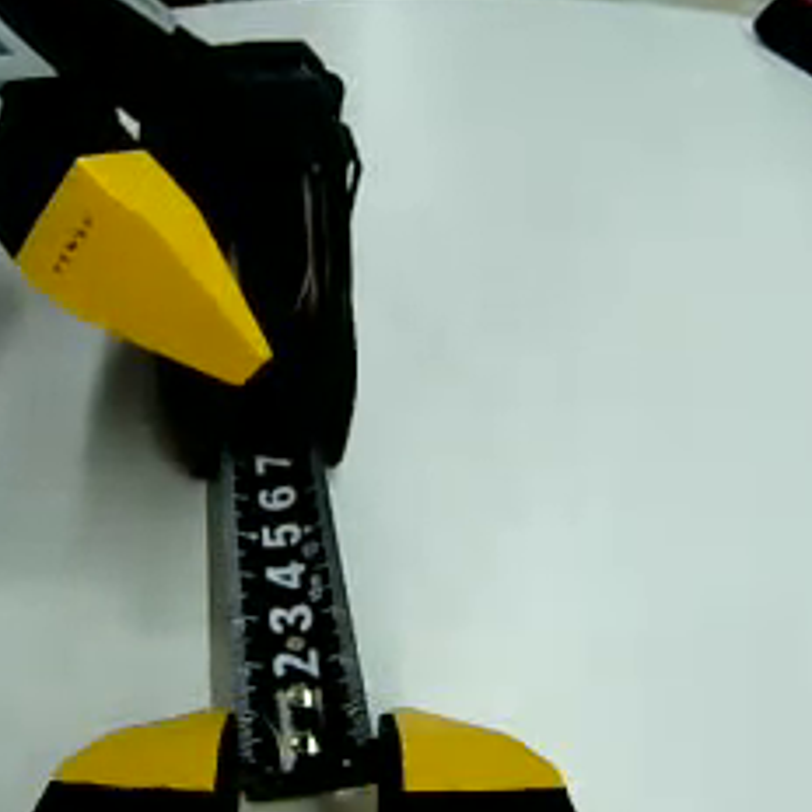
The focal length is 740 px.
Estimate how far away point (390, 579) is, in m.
0.16
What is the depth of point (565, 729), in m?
0.13
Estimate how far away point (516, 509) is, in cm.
17.2
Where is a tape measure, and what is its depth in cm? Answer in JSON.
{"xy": [288, 670], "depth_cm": 11.5}
